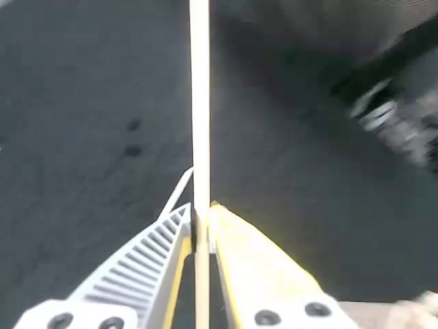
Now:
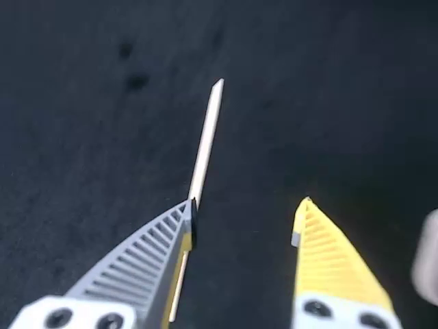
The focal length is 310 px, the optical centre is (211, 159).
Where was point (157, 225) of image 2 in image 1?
on the gripper
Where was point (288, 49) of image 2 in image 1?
[243, 160]
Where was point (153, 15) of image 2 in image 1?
[163, 107]
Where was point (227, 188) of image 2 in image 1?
hidden
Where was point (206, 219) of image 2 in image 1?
hidden
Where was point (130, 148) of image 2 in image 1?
[116, 192]
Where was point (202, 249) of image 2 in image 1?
hidden
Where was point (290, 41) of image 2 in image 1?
[245, 156]
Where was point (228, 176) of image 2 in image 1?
hidden
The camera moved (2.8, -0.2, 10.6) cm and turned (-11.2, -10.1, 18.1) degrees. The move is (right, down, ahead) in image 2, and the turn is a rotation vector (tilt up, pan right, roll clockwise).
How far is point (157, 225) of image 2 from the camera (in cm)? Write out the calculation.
Match in image 1: it moves with the camera, so can't triangulate
Estimated depth ≈ 11.3 cm
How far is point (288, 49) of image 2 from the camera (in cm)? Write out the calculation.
Match in image 1: (243, 160)
Lens distortion: small
With the camera's turn undone = (243, 160) rotated by (11.2, 10.1, -18.1) degrees = (289, 79)
Shift in y = 79 − 49 = 30 px
Pixels from centre = 79 − 159 = -80 px
Depth = (focal length × move down − pixels from centre × move ahead) ÷ shift = (310 × (-0.2) − (-80) × 10.6) ÷ 30 = (-62 − (-848)) ÷ 30 = 786 ÷ 30 = 26.2 cm
